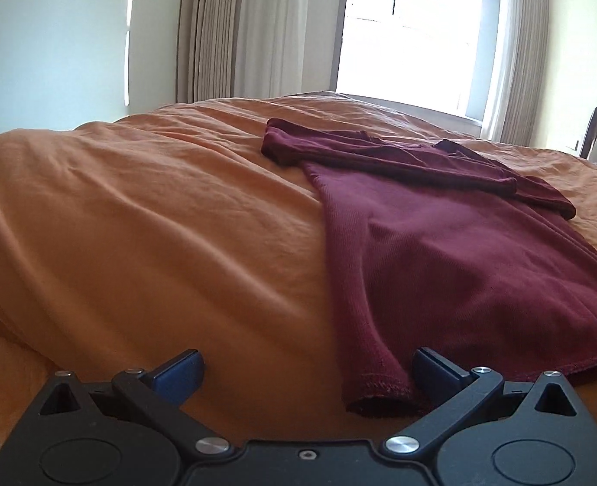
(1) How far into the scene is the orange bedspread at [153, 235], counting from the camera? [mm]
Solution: Roughly 181 mm.
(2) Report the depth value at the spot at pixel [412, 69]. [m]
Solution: Roughly 2.757 m.
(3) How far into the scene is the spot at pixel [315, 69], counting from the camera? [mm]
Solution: Roughly 2481 mm.
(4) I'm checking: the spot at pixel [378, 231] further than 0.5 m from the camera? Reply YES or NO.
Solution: NO.
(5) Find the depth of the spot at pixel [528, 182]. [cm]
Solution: Roughly 42.8 cm.
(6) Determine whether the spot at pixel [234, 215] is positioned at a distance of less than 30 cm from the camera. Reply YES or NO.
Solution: YES.
